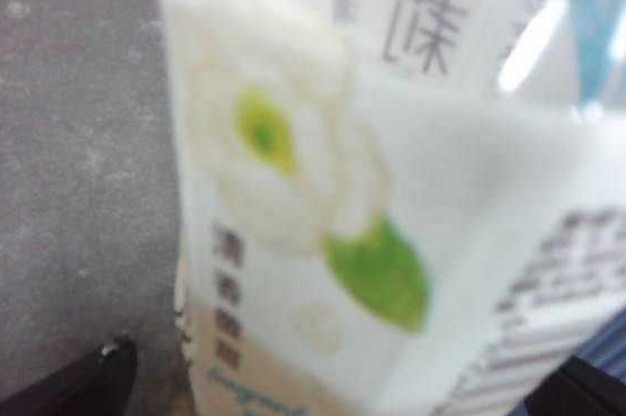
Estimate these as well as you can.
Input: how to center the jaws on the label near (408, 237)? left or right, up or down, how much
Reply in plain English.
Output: To line the gripper up with the label near (408, 237), it should move 1.2 cm right and 4.1 cm up.
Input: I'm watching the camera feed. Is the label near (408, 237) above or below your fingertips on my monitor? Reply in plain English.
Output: The label near (408, 237) appears above the fingertips in the picture.
